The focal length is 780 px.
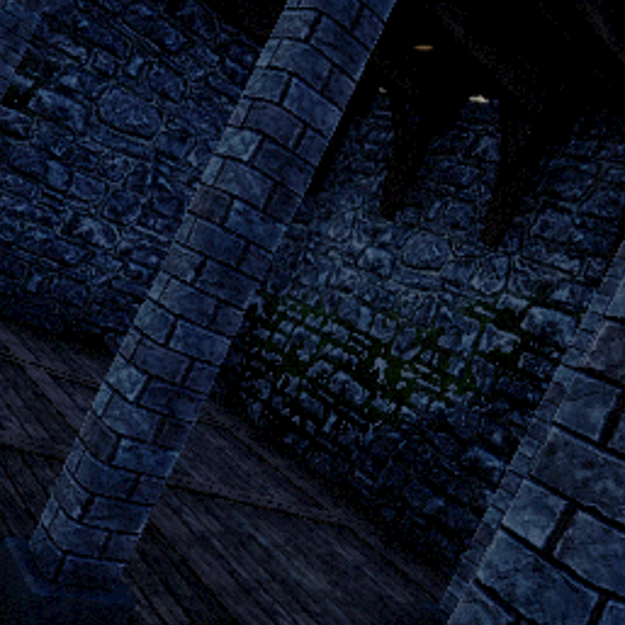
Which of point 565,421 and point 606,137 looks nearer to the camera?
point 565,421

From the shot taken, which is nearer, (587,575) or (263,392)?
(587,575)

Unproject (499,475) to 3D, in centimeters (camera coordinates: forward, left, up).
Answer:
(874, -221, -192)

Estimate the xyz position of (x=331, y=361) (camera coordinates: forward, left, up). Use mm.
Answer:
(12002, -356, -797)

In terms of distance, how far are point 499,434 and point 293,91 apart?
20.7 ft

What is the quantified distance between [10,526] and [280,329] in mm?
8432

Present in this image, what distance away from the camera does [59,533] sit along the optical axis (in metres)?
3.71

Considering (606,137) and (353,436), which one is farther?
(353,436)

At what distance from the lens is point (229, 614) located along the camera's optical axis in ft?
16.6

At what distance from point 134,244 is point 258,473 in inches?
199

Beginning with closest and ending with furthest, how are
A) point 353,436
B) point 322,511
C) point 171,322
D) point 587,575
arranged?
point 587,575
point 171,322
point 322,511
point 353,436

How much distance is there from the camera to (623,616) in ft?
5.75

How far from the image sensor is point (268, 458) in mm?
10403

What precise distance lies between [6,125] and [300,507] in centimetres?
689

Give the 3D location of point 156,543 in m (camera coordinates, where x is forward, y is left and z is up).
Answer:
(5.84, 1.14, -1.75)

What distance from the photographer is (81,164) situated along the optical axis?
40.0 ft

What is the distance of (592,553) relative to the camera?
174 centimetres

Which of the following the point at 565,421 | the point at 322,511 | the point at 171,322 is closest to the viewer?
the point at 565,421

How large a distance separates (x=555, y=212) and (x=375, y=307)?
10.2 feet

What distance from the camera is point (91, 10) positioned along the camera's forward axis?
11.8 meters

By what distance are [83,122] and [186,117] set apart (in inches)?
62.5

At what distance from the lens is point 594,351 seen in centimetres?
194

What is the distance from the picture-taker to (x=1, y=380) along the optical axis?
8419 millimetres
